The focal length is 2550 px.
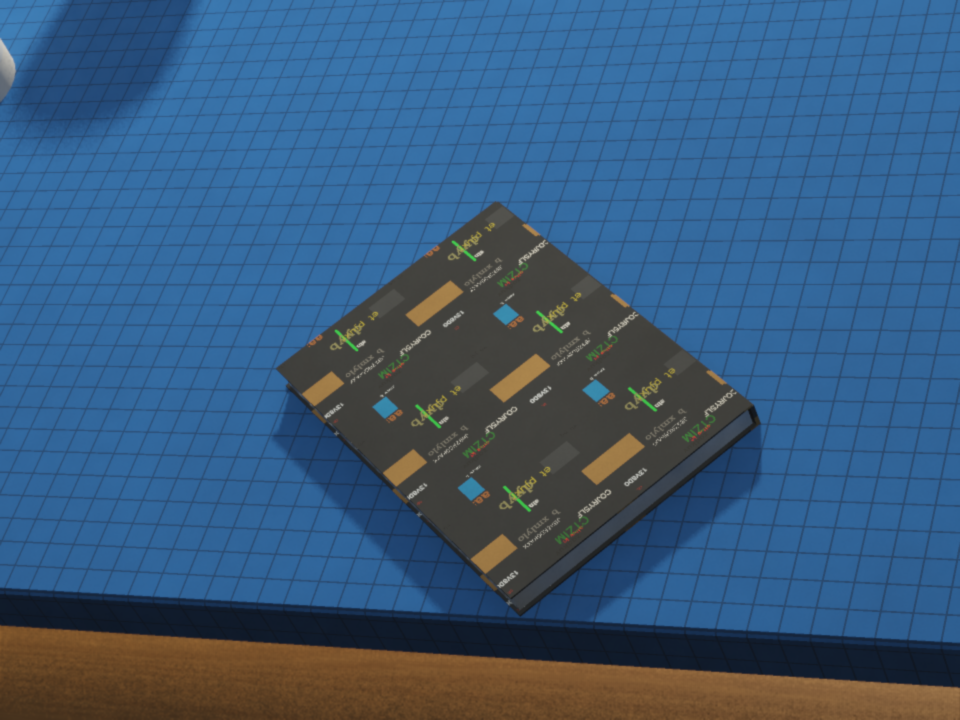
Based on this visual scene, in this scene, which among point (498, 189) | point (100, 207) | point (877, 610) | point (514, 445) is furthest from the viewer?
point (100, 207)

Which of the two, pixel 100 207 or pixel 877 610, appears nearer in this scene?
pixel 877 610

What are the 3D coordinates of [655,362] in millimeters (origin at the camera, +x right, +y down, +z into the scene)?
(73, 1, 1059)

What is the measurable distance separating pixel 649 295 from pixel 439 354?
0.094 m

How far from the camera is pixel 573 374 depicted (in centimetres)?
106.9

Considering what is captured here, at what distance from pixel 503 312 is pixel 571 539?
5.27 inches

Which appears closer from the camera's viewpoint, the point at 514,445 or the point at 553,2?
the point at 514,445

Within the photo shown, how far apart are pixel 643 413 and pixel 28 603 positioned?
285mm

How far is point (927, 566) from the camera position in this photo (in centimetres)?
96.6

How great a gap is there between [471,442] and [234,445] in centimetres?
12.1

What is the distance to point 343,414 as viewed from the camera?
1096 millimetres

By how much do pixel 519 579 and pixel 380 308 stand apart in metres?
0.176

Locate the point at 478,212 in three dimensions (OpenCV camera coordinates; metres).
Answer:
(-0.001, -0.068, 1.171)

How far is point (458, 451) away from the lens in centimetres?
106.2

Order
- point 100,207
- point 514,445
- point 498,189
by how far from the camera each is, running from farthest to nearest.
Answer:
point 100,207
point 498,189
point 514,445

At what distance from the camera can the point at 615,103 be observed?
119.0 cm

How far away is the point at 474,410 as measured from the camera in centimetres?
107.4

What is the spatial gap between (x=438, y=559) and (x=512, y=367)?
0.093m

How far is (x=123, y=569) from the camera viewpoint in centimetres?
109.6

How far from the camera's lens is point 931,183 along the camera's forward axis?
1.094 meters

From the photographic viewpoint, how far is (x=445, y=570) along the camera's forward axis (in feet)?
3.410

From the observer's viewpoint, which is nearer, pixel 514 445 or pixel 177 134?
pixel 514 445

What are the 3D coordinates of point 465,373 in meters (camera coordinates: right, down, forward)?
(-0.006, 0.006, 1.089)
